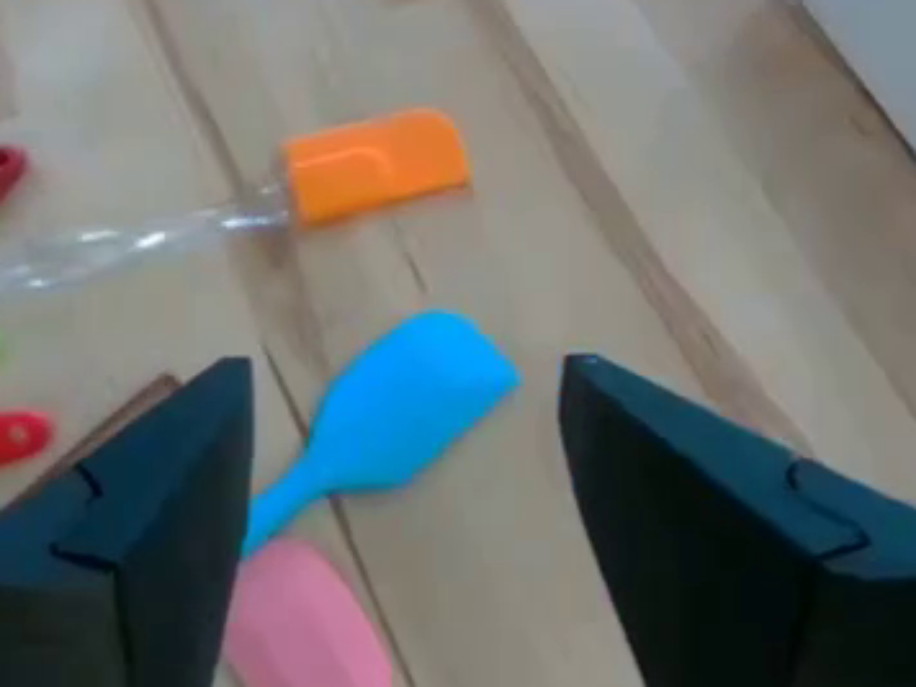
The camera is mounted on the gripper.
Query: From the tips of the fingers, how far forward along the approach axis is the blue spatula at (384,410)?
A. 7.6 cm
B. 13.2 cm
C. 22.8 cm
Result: B. 13.2 cm
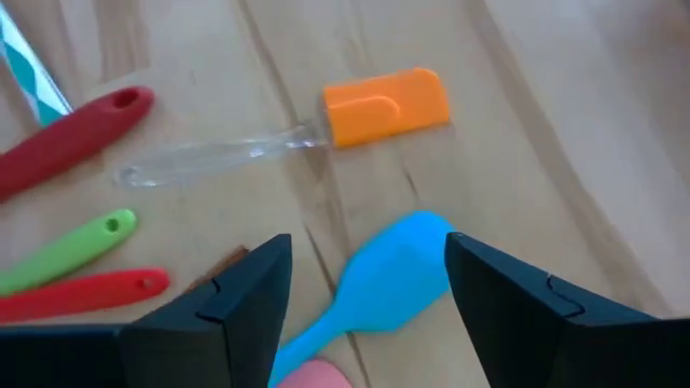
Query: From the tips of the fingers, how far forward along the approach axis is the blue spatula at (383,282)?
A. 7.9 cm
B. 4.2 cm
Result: B. 4.2 cm
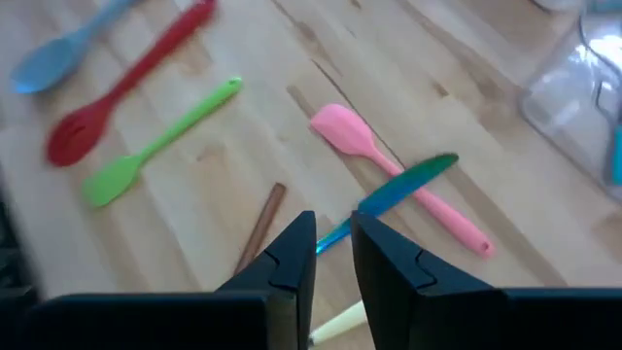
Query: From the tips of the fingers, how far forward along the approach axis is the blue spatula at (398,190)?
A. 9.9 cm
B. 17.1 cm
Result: B. 17.1 cm
